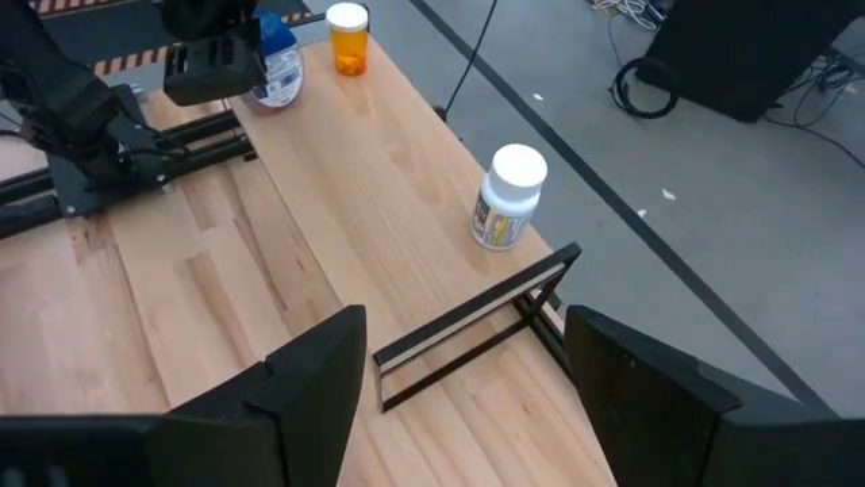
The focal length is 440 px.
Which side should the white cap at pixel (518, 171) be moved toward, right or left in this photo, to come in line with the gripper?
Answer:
left
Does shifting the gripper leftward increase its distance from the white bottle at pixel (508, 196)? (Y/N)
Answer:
Y.
